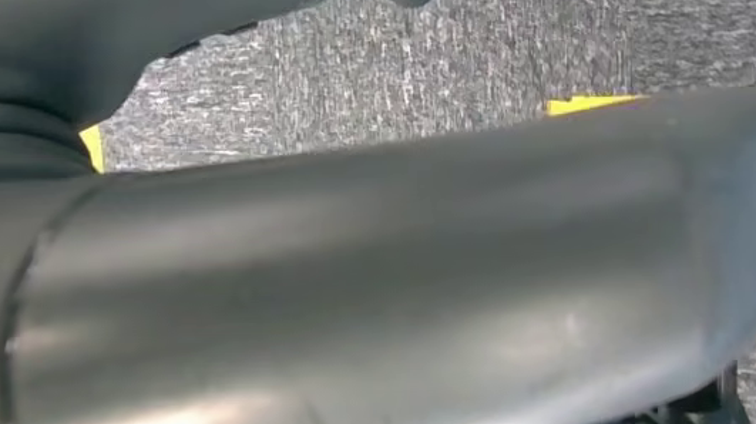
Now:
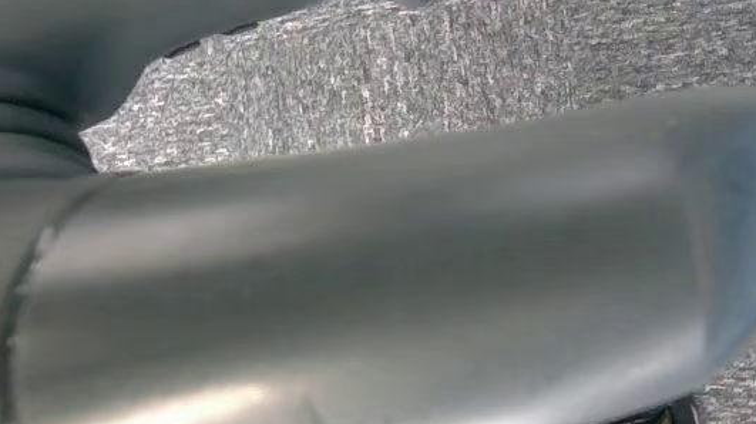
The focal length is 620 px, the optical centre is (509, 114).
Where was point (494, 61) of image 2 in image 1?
[544, 25]
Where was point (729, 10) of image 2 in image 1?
out of view
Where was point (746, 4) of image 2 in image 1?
out of view
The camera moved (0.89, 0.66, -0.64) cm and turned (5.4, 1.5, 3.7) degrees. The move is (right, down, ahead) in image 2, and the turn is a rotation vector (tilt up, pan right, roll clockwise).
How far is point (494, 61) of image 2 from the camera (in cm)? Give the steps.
In image 1: (544, 25)
Lens distortion: small
Without the rotation = (544, 25) rotated by (-5.4, -1.5, -3.7) degrees = (524, 83)
Disparity in x = 524 - 494 = 30 px
Pixels from centre = 524 - 509 = 15 px
Depth = (focal length · move right - pixels from centre · move ahead) / disparity = (620 · 0.89 - 15 · (-0.64)) / 30 = (551.8 - (-9.6)) / 30 = 561.4 / 30 = 18.7 cm
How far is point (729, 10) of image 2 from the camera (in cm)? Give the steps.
In image 1: out of view, so can't triangulate
Estimated depth ≈ 16.4 cm
